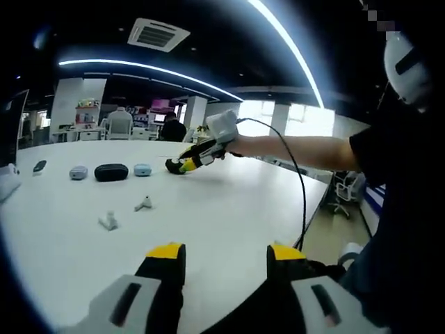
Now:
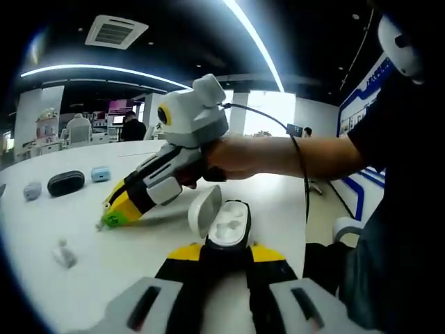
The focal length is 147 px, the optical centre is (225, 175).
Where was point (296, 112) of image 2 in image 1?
[334, 129]
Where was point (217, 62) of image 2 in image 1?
[259, 73]
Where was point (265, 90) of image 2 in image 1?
[306, 105]
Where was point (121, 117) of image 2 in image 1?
[162, 116]
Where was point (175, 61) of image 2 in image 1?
[218, 68]
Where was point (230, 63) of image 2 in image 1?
[272, 75]
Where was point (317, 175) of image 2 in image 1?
moved
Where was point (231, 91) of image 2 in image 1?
[273, 102]
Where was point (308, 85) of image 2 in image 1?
[347, 103]
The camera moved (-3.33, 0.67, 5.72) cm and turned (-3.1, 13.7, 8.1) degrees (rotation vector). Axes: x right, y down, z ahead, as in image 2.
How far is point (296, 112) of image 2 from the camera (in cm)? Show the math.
Match in image 1: (334, 129)
Lens distortion: too large to triangulate
Depth by eye ≈ 399.9 cm
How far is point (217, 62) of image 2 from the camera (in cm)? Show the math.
Match in image 1: (259, 73)
Lens distortion: too large to triangulate
Depth by eye ≈ 299.9 cm
